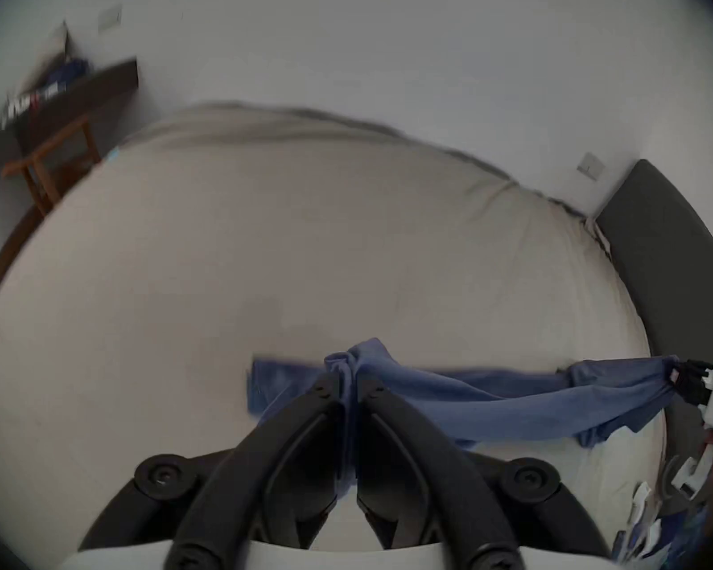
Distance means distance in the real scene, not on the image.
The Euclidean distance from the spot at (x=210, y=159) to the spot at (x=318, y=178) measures 254 mm.
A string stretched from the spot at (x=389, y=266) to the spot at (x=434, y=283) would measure 79 mm.
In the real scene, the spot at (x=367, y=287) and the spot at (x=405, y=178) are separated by 350 mm, point to point.
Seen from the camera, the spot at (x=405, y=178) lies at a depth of 569 mm.
